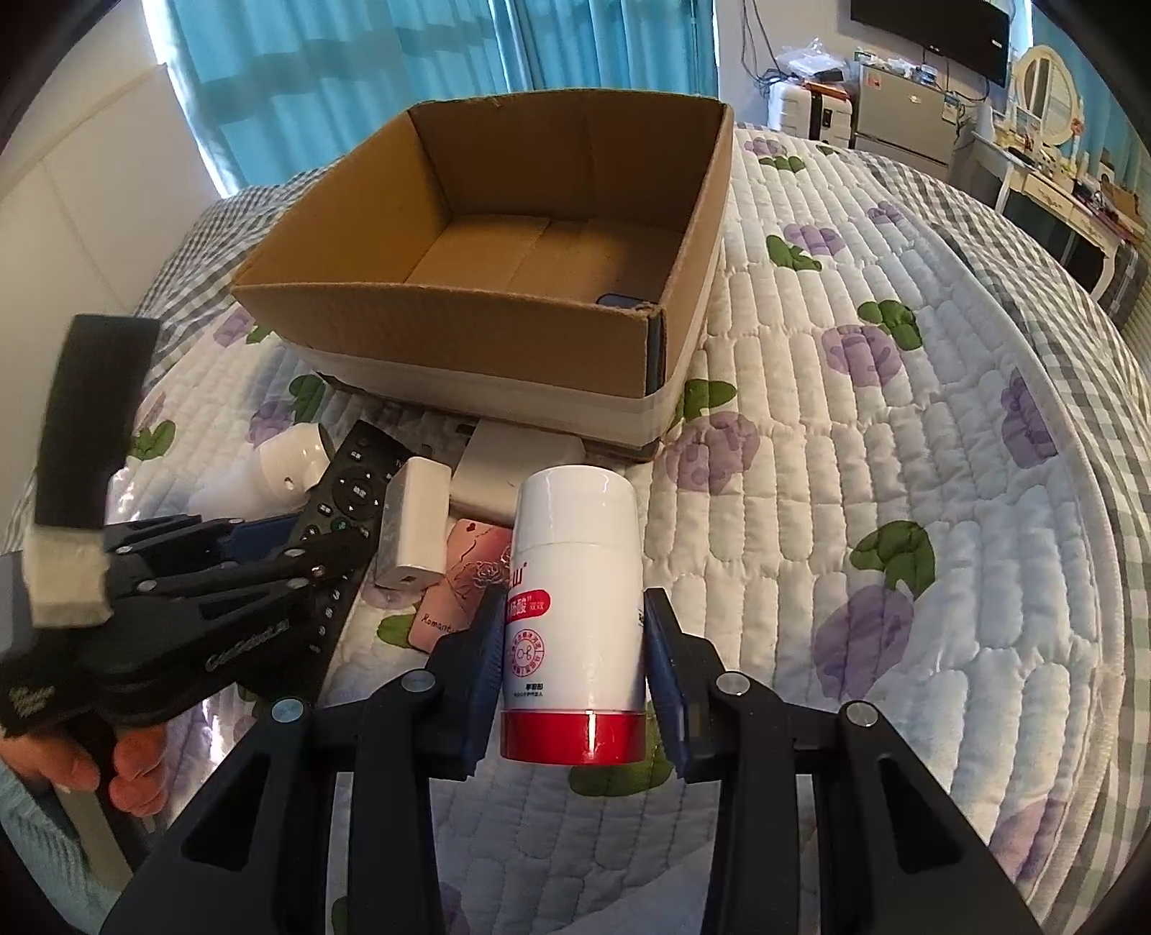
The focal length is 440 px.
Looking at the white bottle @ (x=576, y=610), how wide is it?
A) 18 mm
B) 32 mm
B) 32 mm
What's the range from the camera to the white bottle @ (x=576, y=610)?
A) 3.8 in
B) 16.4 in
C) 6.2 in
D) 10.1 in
A) 3.8 in
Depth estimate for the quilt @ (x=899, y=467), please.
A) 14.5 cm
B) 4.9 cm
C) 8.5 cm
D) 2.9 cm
A) 14.5 cm
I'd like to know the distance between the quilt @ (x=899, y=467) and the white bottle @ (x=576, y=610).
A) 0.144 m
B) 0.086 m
A) 0.144 m
